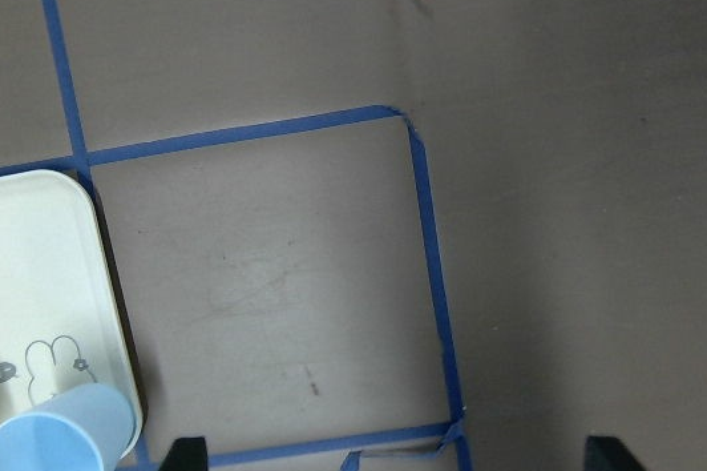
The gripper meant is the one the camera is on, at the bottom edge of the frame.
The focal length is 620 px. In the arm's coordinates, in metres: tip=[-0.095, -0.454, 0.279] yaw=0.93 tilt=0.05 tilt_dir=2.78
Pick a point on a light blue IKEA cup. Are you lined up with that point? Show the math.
Light blue IKEA cup: pixel (51, 458)
Where the gripper would land: (380, 280)
Error right in the image ≈ -0.235 m
Error up in the image ≈ -0.120 m
Image right, in the arm's axes = (cos(yaw), sin(yaw)) = (cos(0.93), sin(0.93)) = (0.598, 0.802)
Image up, in the arm's axes = (-sin(yaw), cos(yaw)) = (-0.802, 0.598)
Move = error right · image right + error up · image up = -0.235 · (0.598, 0.802) + (-0.120) · (-0.802, 0.598) = (-0.044, -0.260) m
Goal = tip + move = (-0.095, -0.454) + (-0.044, -0.260) = (-0.139, -0.714) m
Length of the move = √((-0.044)² + (-0.260)²) = 0.264 m
Lined up (within 0.02 m)? 0.264 ≥ 0.02, so no
